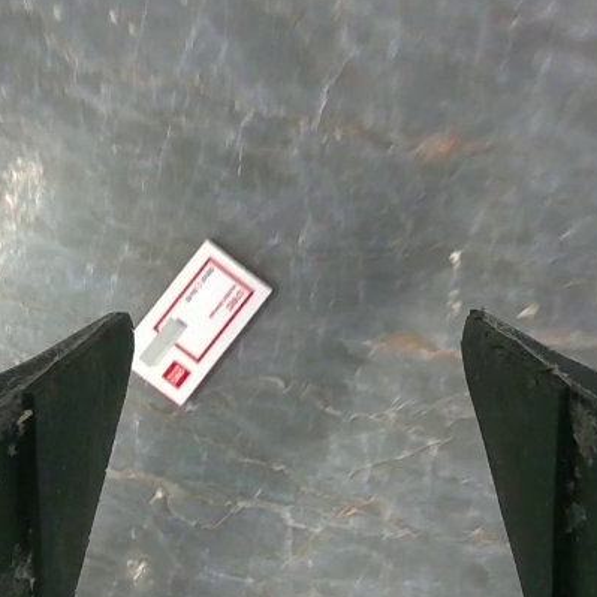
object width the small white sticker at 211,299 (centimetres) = 4.0
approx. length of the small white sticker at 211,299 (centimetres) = 6.9
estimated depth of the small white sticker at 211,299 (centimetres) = 27.4
